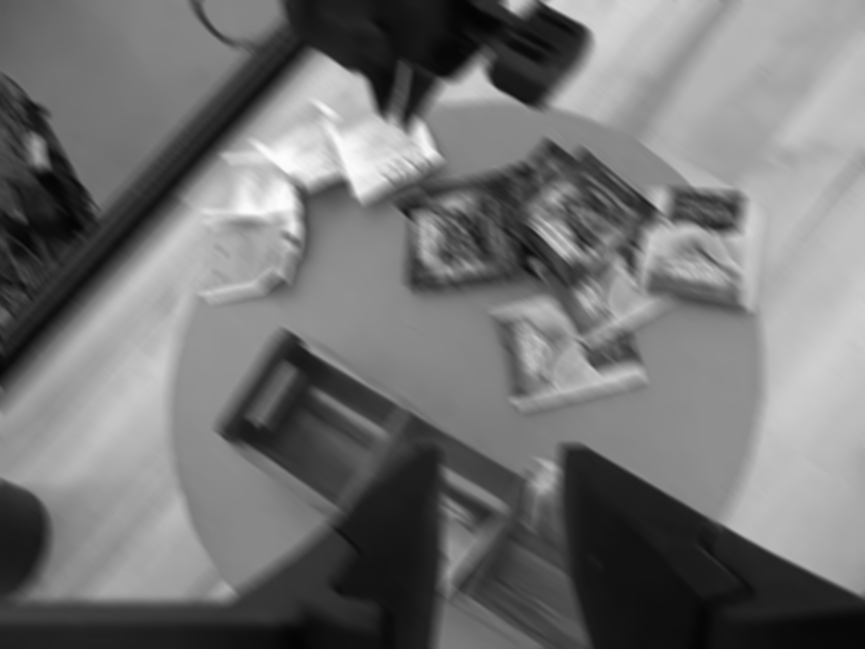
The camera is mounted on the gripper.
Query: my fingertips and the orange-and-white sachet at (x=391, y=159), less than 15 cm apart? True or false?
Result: False
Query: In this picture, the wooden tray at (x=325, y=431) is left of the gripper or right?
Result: left
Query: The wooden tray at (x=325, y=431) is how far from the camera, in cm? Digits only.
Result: 40.1
